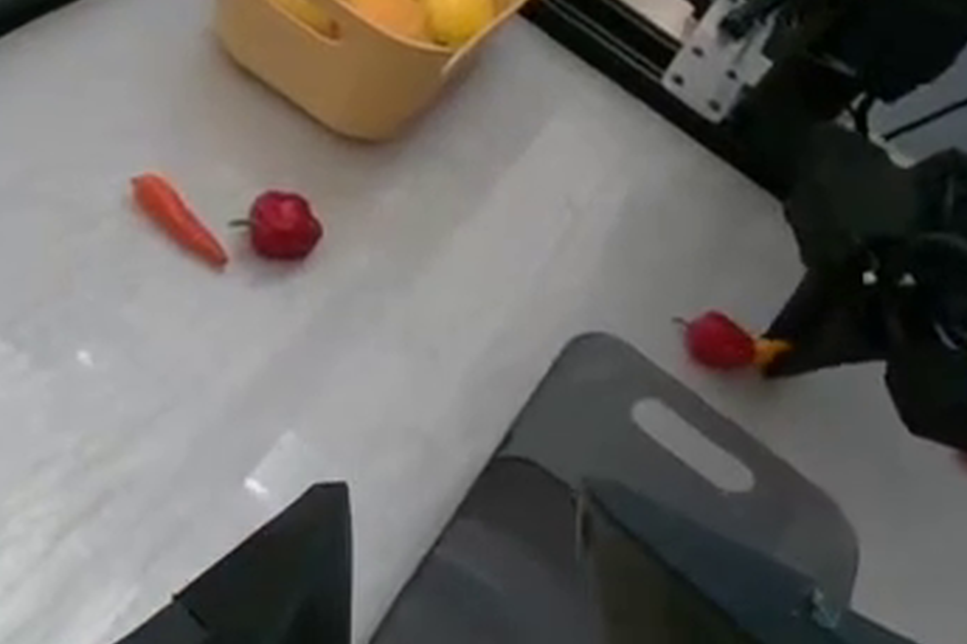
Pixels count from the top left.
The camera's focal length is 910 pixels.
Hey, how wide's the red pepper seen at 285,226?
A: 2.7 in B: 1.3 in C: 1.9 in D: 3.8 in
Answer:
B
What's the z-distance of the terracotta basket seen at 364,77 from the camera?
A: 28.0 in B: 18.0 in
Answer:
B
